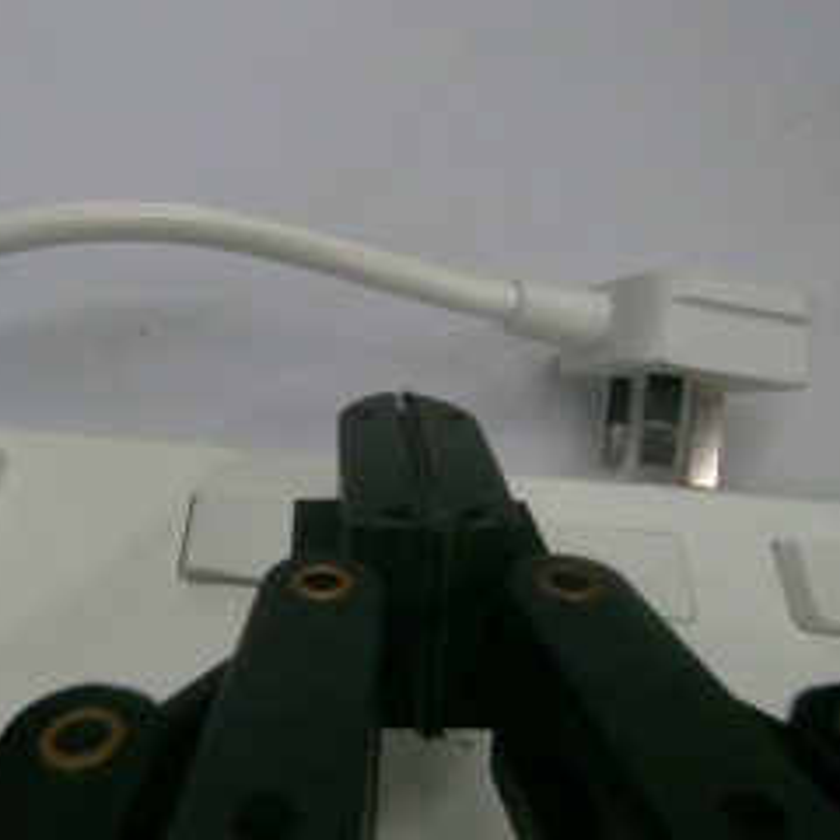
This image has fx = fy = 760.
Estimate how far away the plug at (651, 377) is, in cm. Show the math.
True size ≈ 3.5 cm
Edges: (641, 464), (665, 273)
Size in the image = √((665 - 641)² + (464 - 273)²) = 193 px
Depth = focal length × true size / size in the image = 760 × 3.5 / 193 = 13.8 cm
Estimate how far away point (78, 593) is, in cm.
10.3
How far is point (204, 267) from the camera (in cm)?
17.4
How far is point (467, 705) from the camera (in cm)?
7.6
